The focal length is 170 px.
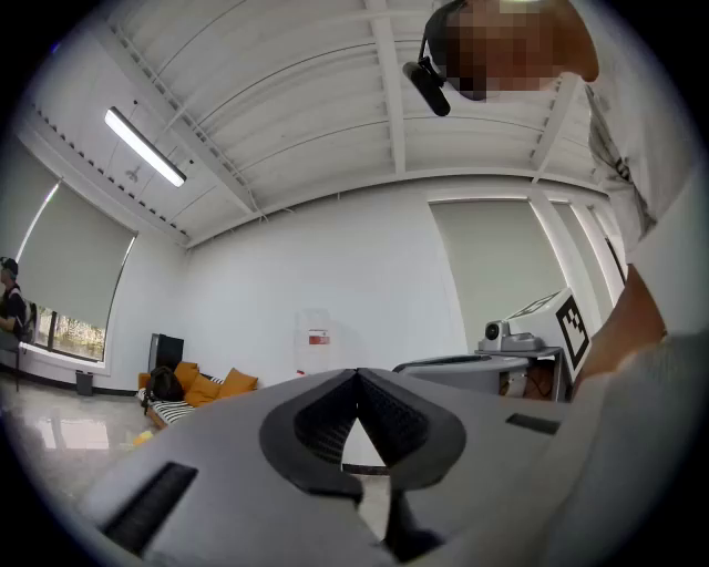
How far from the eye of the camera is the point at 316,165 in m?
1.69

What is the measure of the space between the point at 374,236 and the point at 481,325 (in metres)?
1.28

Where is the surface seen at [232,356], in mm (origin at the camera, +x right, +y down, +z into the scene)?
(-1360, 802, 1516)

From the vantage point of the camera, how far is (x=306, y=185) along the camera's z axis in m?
1.93

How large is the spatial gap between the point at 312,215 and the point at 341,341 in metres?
1.54

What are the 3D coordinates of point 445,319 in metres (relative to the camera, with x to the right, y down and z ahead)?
(0.704, 0.280, 1.195)

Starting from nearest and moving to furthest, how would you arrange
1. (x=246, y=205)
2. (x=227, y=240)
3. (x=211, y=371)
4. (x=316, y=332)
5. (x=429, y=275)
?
1. (x=316, y=332)
2. (x=429, y=275)
3. (x=211, y=371)
4. (x=246, y=205)
5. (x=227, y=240)

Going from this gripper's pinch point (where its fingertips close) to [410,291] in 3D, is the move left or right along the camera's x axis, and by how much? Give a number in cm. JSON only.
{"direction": "right", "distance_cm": 44.8}

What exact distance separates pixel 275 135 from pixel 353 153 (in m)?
0.86

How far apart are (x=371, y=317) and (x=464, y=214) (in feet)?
5.23

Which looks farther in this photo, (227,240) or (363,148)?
(227,240)

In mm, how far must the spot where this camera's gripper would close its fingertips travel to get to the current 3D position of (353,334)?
1265

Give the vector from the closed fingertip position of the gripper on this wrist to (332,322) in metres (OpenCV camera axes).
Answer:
(-0.200, 0.283, 1.290)

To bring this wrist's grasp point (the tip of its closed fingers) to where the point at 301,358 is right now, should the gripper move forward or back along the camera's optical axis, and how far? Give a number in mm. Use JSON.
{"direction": "forward", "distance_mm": 958}

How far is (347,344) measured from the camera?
130.2 cm

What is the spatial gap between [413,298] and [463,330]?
18.45 inches

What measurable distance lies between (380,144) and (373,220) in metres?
0.86

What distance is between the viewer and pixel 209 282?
6.780 ft

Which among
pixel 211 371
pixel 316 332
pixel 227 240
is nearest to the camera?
pixel 316 332

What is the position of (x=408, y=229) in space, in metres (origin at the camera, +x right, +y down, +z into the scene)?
(0.521, -0.533, 1.568)

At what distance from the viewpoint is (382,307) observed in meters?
1.35

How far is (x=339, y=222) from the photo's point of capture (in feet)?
5.96

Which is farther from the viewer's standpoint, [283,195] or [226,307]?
[283,195]

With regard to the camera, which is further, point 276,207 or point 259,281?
point 276,207

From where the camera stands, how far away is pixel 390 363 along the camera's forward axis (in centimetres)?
117.5

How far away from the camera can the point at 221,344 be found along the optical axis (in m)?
1.61

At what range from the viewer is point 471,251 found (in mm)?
1472
